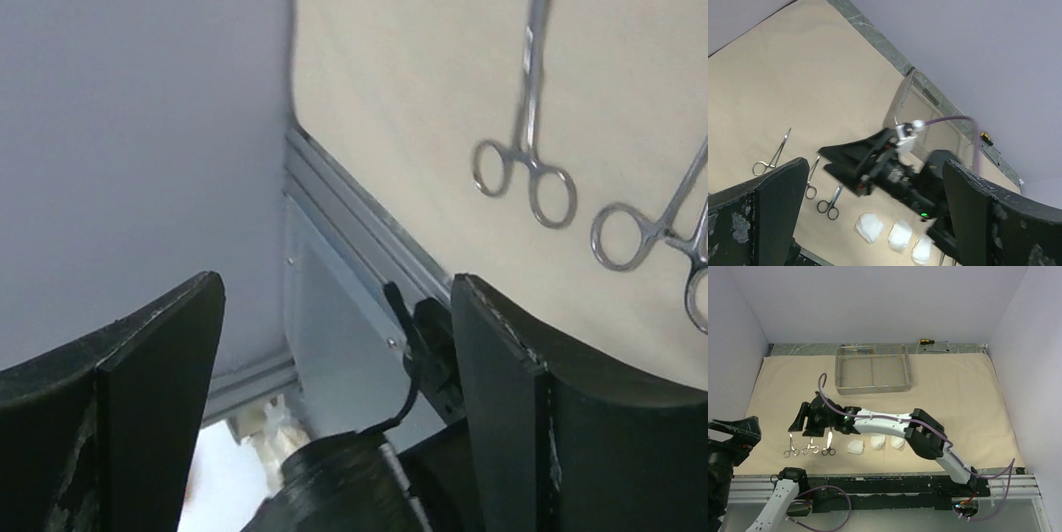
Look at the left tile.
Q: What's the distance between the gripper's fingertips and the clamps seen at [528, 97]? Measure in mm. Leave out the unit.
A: 143
